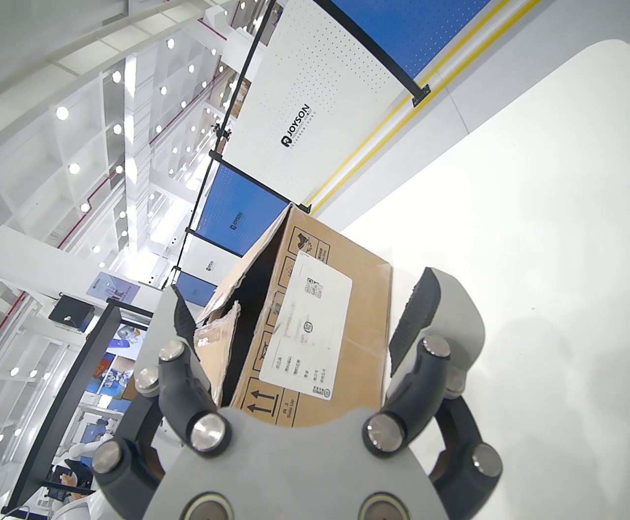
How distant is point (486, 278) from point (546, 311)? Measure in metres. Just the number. 0.053
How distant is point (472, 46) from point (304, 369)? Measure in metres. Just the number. 2.124
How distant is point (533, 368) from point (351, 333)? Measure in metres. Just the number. 0.147
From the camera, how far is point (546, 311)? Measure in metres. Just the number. 0.163
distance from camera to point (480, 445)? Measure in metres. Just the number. 0.064
